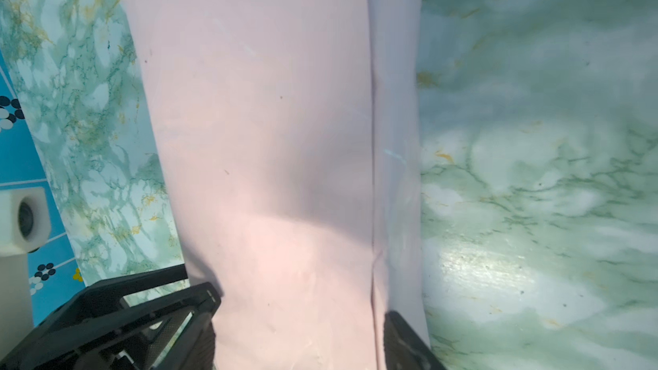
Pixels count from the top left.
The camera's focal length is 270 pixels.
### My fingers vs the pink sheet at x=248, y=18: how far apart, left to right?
1.8 centimeters to the left.

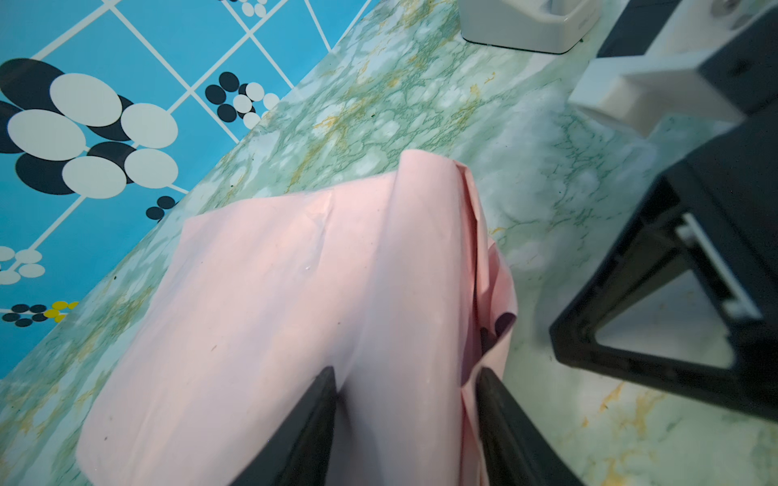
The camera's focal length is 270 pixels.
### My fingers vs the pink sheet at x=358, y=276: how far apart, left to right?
2.1 centimeters to the left.

